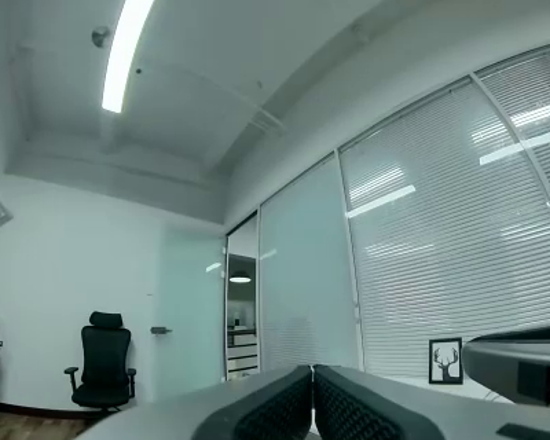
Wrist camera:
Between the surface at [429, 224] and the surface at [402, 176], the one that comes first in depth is the surface at [429, 224].
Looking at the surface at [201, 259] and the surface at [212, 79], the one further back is the surface at [201, 259].
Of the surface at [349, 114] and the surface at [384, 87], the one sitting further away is the surface at [349, 114].
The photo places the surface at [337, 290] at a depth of 1.2 metres.
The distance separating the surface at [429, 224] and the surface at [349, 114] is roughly 1.1 metres.
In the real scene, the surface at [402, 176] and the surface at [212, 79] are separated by 2.0 metres, point to point.
